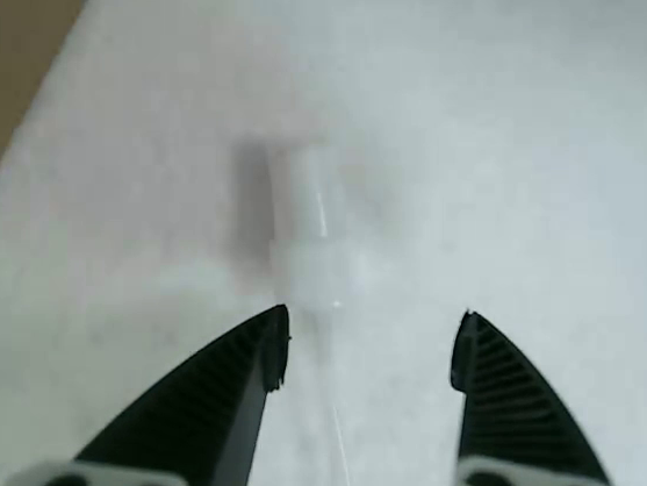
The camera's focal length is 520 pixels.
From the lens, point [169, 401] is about 0.10 m away.
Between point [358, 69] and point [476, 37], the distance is 0.04 m.
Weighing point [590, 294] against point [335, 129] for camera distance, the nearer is point [335, 129].
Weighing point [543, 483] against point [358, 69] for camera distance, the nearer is point [543, 483].
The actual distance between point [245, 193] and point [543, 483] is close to 0.11 m.
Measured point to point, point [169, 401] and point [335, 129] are 0.10 m apart.
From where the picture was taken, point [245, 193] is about 0.16 m away.
